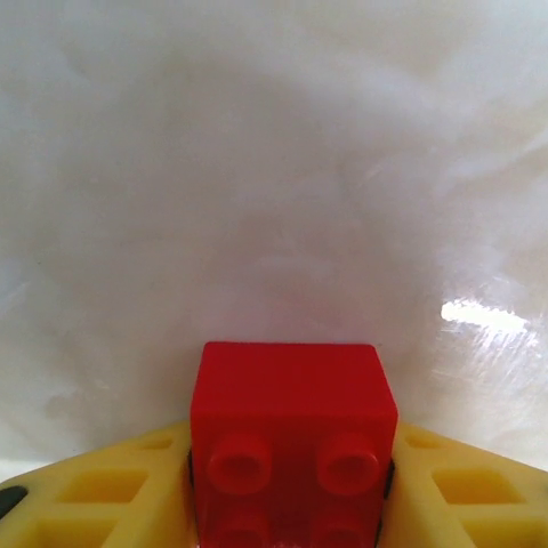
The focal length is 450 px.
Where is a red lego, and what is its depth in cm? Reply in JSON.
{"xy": [293, 421], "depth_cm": 6.8}
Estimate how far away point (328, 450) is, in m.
0.068
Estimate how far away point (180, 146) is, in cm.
6.8
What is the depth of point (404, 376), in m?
0.088
